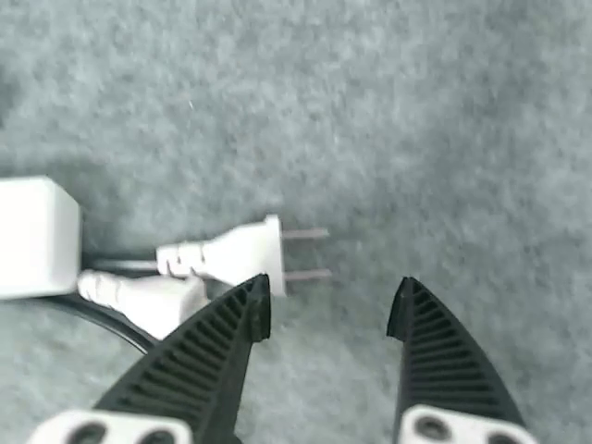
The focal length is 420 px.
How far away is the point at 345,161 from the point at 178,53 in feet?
0.217

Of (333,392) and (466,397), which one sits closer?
(466,397)

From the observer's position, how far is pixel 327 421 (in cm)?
14.1

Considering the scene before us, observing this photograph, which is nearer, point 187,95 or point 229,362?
point 229,362

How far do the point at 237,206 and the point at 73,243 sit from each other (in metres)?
0.050

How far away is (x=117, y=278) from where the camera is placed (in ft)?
0.436

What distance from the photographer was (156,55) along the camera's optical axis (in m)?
0.139

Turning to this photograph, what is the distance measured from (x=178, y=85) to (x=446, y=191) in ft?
0.320

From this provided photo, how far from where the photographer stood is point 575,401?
5.77 inches

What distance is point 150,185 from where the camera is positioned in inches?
5.45

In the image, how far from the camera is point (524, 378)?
0.477 feet

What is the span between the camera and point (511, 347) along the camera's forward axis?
14.5cm

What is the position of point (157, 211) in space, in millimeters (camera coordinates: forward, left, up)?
(139, 49, 4)

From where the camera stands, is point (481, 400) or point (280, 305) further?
point (280, 305)

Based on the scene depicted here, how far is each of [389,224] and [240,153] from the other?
5.6cm

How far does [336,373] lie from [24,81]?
5.55 inches

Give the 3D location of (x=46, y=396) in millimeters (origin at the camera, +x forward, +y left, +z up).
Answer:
(136, 85, -57)

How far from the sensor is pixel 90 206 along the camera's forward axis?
0.450 ft

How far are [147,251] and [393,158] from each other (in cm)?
8.8

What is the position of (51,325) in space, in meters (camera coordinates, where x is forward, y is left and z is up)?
(0.136, 0.083, -0.033)

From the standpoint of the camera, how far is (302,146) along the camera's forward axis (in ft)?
0.464
